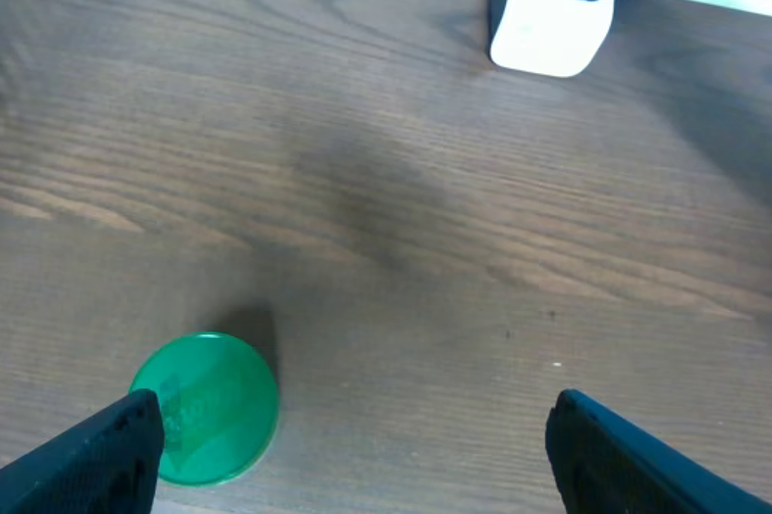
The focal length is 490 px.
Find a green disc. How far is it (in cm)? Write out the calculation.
Position in the image: (206, 374)
Edges: (185, 337), (234, 475)
Apparent size = √((234 - 185)² + (475 - 337)²) = 146 px
True size ≈ 6.2 cm
Depth = focal length · true size / apparent size = 490 · 6.2 / 146 = 20.8 cm
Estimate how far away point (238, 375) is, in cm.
21.6
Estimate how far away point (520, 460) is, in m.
0.298
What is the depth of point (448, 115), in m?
0.398
